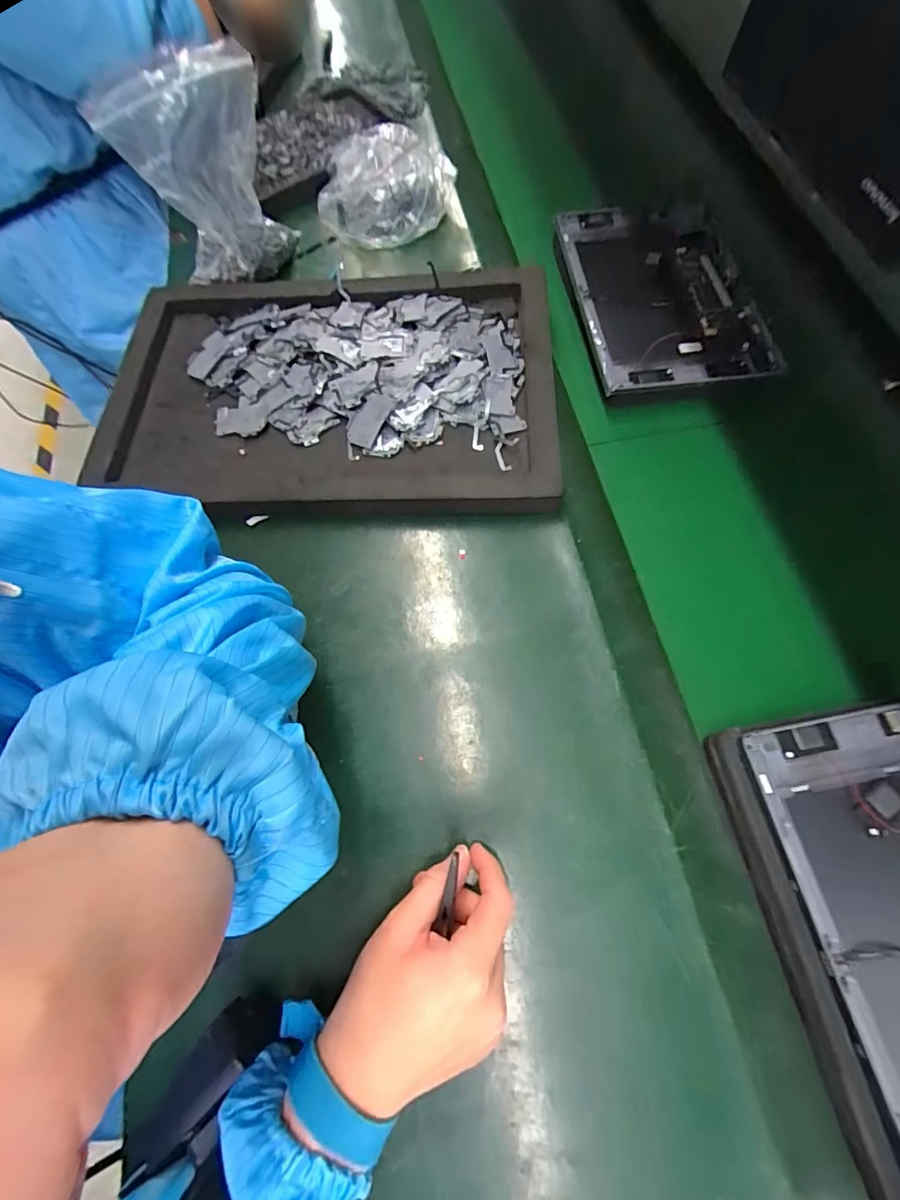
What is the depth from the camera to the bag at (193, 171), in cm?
45.4
